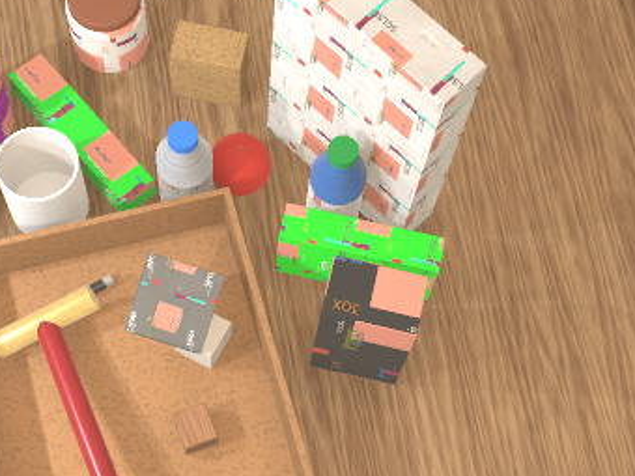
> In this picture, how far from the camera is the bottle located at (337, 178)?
~1.22 m.
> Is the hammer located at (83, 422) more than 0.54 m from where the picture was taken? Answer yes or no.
Yes.
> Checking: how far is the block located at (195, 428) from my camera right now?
~1.22 m.
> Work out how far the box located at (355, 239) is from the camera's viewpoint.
~1.24 m.
